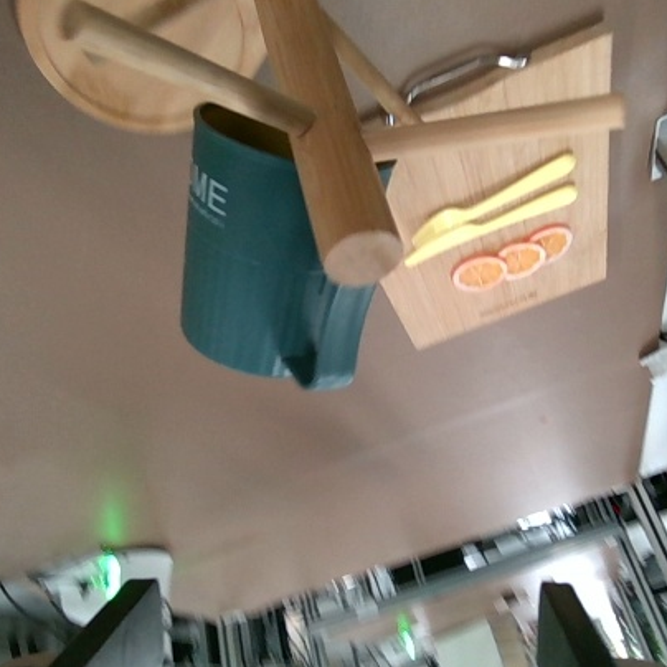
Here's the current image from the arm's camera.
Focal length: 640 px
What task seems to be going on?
Possibly handling a mug at a wooden rack

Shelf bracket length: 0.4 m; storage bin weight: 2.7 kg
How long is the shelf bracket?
The shelf bracket is 0.4 m long.

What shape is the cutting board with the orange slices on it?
The cutting board is rectangular.

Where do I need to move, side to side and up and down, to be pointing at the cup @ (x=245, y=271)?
4.4 centimeters to the left, then 9.5 centimeters up

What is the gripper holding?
Nothing

